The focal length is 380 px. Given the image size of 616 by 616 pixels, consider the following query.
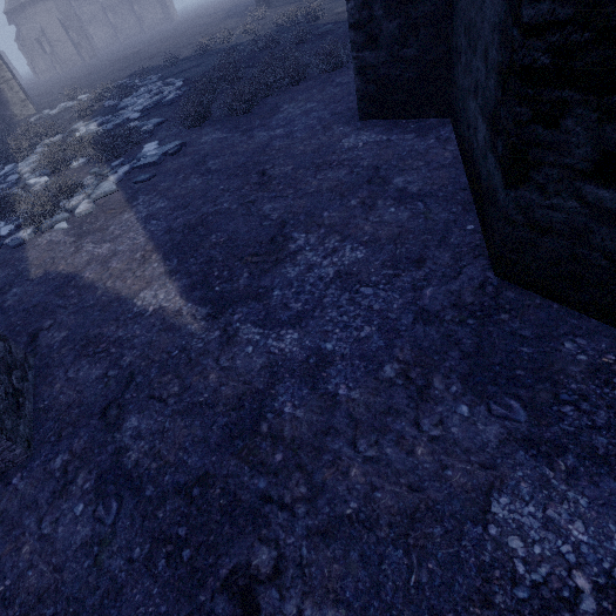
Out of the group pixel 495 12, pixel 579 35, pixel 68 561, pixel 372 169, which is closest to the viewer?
pixel 579 35

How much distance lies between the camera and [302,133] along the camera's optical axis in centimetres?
585

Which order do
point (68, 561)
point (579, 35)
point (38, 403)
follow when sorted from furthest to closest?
point (38, 403) → point (68, 561) → point (579, 35)

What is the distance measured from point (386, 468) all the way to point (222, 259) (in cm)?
259

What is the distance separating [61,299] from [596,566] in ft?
15.4

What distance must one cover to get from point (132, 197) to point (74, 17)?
63.6 metres

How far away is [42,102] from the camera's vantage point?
23.7m

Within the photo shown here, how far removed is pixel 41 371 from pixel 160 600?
236 centimetres

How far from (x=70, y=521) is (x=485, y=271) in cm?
304

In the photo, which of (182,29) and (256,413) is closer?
(256,413)

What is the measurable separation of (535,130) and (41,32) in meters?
65.4

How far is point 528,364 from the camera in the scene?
209cm

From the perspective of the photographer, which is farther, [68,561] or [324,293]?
[324,293]

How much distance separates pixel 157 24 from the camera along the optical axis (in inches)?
2562

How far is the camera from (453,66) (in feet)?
13.7

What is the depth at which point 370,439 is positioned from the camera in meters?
1.97

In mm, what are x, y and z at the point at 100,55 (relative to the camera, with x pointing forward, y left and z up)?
(53000, 29166, 35028)

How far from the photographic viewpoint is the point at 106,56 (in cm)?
4479

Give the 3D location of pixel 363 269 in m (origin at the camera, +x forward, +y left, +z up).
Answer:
(3.05, -0.43, 0.30)

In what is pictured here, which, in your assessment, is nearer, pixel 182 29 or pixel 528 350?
pixel 528 350

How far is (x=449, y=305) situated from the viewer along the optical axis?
99.9 inches

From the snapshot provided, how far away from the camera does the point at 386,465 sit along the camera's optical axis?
6.06 feet

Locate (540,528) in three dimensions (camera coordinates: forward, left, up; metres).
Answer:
(1.52, -0.93, -0.89)
